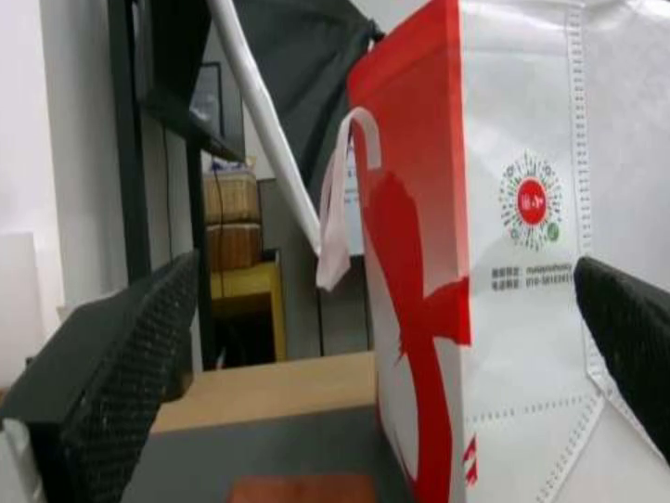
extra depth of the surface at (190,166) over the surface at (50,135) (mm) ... 552
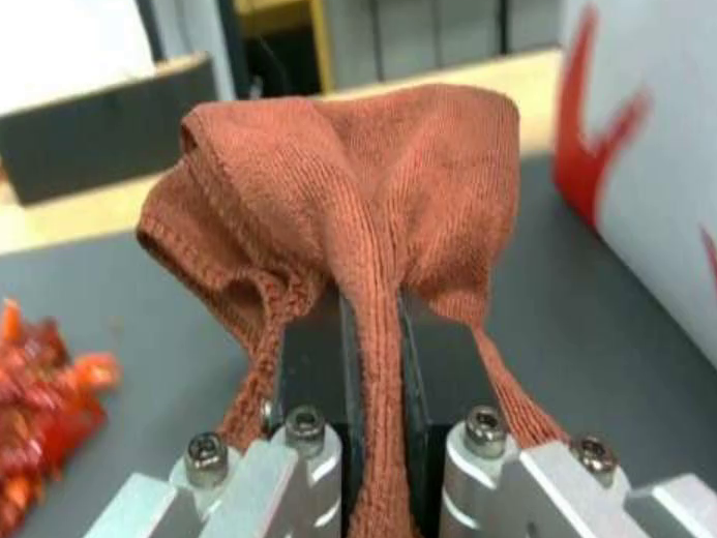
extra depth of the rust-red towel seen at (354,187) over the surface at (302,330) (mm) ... 25
